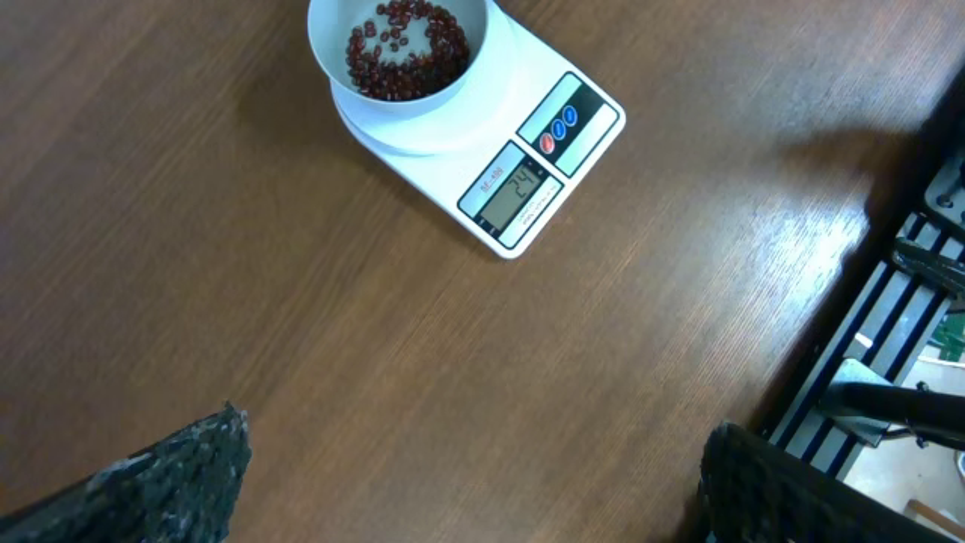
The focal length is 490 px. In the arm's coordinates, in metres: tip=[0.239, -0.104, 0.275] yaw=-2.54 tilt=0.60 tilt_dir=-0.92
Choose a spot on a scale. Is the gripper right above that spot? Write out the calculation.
Scale: at (498, 151)
Going straight down, the gripper lands at: (491, 367)
Gap right in the picture ≈ 0.004 m
Gap up in the picture ≈ 0.165 m
Picture right, in the arm's axes = (cos(yaw), sin(yaw)) = (cos(-2.54), sin(-2.54)) = (-0.824, -0.566)
Picture up, in the arm's axes = (-sin(yaw), cos(yaw)) = (0.566, -0.824)
Move = gap right * picture right + gap up * picture up = 0.004 * (-0.824, -0.566) + 0.165 * (0.566, -0.824) = (0.090, -0.138) m
Target = tip + move = (0.239, -0.104) + (0.090, -0.138) = (0.329, -0.242) m
Length of the move = sqrt(0.090^2 + (-0.138)^2) = 0.165 m
Lined up (within 0.02 m)? 0.165 >= 0.02, so no
